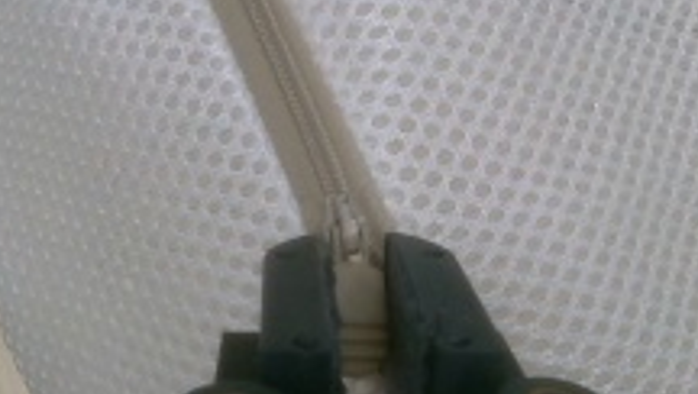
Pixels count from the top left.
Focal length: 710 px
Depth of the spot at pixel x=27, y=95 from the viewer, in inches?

about 5.7 inches

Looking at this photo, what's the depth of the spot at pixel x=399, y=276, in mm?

about 95 millimetres

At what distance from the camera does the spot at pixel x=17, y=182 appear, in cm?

about 14.5 centimetres

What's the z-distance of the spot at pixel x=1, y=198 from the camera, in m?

about 0.149 metres

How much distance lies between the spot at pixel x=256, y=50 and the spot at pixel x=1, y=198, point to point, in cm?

about 6.7 centimetres

